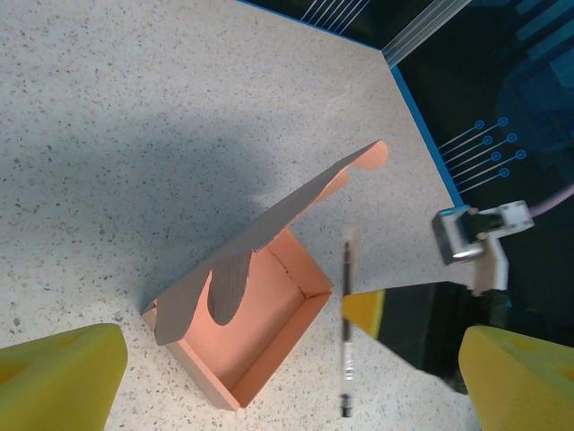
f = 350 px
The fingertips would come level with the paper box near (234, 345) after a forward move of 16.1cm.
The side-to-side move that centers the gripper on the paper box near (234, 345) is 5.2cm left.
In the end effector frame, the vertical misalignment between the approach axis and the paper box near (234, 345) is 17.8cm down.
